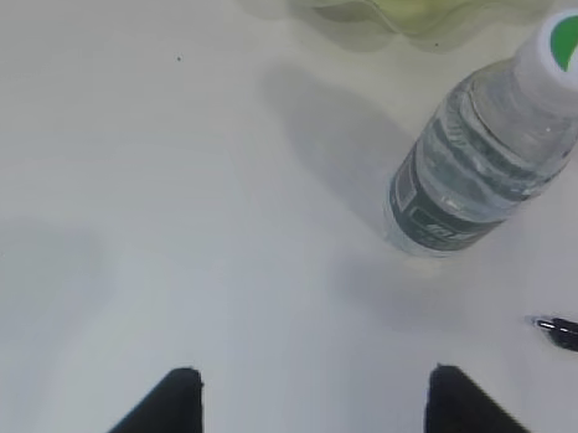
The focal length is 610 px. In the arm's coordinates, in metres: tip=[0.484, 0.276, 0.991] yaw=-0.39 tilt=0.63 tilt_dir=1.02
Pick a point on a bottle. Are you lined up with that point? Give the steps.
Bottle: pixel (483, 145)
Where the gripper would land if lowered vertically: (261, 408)
Gap right in the picture ≈ 0.078 m
Gap up in the picture ≈ 0.101 m
Picture right, in the arm's axes = (cos(yaw), sin(yaw)) = (cos(-0.39), sin(-0.39)) = (0.925, -0.380)
Picture up, in the arm's axes = (-sin(yaw), cos(yaw)) = (0.380, 0.925)
Move = gap right × picture right + gap up × picture up = 0.078 × (0.925, -0.380) + 0.101 × (0.380, 0.925) = (0.111, 0.064) m
Goal = tip + move = (0.484, 0.276) + (0.111, 0.064) = (0.595, 0.340) m
Distance to move = √(0.111² + 0.064²) = 0.128 m
Lined up (within 0.02 m)? 0.128 ≥ 0.02, so no
